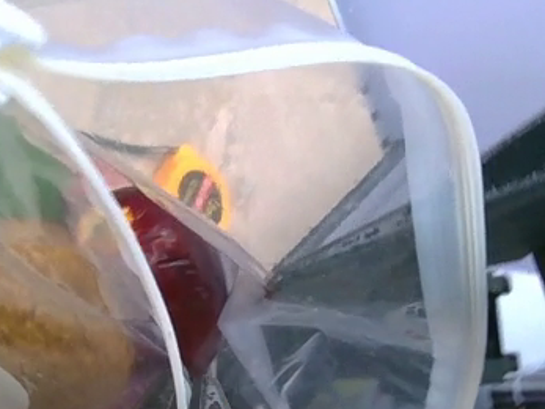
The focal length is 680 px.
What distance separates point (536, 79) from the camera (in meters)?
0.65

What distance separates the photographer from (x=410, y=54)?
694 millimetres

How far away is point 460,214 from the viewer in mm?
128

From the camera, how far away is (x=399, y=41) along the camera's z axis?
2.280ft

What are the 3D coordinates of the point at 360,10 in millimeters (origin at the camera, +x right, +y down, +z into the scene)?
(85, -190, 699)

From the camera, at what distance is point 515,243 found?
16.3 centimetres

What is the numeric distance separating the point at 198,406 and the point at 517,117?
0.61 meters

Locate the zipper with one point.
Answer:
(255, 58)

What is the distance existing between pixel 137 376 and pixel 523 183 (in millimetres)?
88

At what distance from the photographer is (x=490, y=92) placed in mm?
671

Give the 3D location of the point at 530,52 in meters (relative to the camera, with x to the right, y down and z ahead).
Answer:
(0.229, -0.134, 0.639)

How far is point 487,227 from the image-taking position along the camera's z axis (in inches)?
5.71

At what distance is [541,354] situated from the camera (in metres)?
0.41
